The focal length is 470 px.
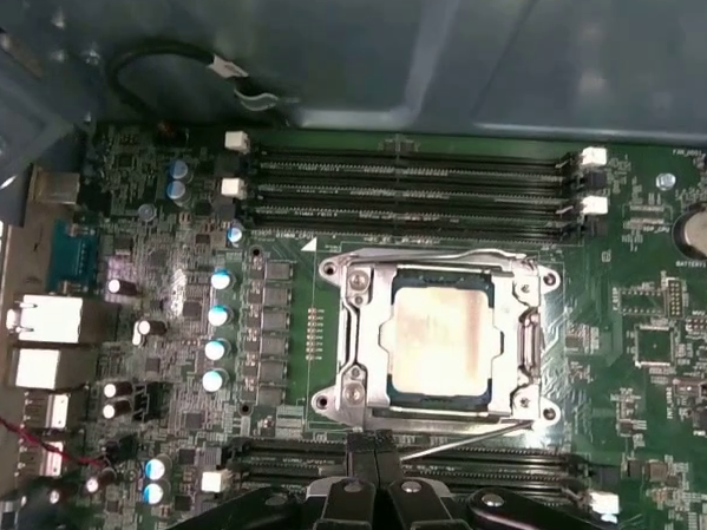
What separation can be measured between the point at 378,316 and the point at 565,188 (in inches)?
3.84

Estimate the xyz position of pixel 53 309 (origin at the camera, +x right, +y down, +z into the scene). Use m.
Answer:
(-0.110, 0.017, 0.168)

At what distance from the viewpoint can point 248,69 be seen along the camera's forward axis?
172 mm

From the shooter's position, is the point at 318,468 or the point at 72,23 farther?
the point at 318,468

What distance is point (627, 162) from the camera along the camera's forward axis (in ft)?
0.690

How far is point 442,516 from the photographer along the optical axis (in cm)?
9.5

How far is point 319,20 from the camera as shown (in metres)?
0.144

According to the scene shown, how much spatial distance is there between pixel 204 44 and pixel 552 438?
0.200 metres

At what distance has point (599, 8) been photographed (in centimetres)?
13.1

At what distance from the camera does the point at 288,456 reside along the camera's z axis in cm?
18.8

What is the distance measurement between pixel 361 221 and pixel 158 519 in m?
0.149

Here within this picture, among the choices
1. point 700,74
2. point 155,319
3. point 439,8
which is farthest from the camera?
point 155,319

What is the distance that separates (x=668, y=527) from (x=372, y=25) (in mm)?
222

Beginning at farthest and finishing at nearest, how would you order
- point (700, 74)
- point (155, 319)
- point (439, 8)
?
point (155, 319) → point (700, 74) → point (439, 8)

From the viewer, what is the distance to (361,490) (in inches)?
4.18

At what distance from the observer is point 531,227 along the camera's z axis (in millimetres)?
203

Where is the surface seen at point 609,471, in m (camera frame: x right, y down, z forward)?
(0.096, 0.077, 0.174)

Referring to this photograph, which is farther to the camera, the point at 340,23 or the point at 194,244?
the point at 194,244

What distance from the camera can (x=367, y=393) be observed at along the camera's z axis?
188 mm

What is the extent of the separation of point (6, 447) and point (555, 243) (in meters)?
0.231

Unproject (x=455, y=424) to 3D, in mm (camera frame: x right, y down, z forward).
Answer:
(41, 65, 191)

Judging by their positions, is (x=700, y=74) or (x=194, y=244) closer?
(x=700, y=74)

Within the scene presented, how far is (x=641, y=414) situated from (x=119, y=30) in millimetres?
243
